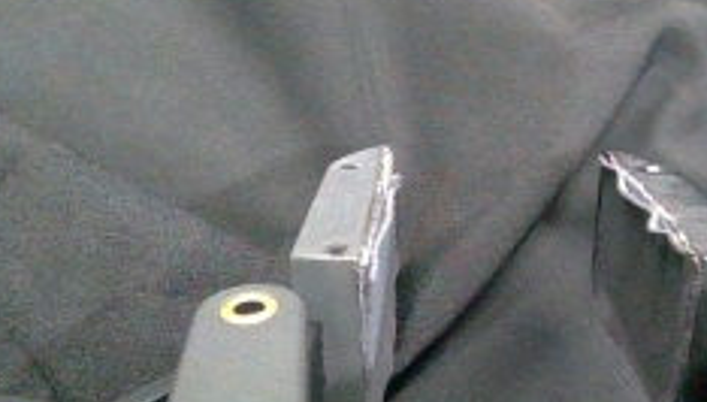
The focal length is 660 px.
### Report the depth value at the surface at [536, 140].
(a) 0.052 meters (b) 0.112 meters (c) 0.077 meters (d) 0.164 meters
d

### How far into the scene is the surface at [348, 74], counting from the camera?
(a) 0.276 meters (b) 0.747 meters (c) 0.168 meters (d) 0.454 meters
c

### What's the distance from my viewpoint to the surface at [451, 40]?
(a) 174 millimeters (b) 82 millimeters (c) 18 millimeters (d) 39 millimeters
a

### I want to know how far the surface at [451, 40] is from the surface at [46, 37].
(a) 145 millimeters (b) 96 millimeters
b

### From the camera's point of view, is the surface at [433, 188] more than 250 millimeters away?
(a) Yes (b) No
b

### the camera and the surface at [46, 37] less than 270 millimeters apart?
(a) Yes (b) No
a

